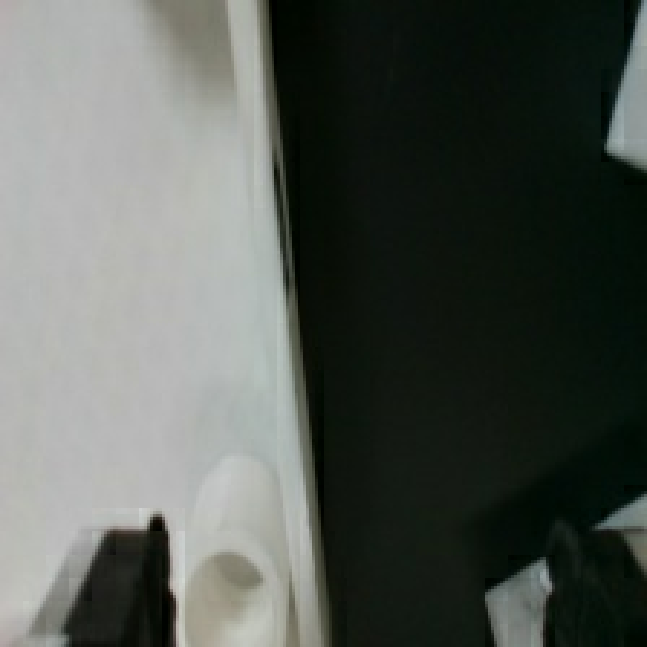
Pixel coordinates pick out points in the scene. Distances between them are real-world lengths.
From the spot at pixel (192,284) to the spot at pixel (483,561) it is 0.111 metres.
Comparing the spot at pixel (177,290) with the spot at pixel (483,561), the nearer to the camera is the spot at pixel (177,290).
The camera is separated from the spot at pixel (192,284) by 0.137 metres.
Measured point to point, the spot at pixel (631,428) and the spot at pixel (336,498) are 0.099 metres apart.
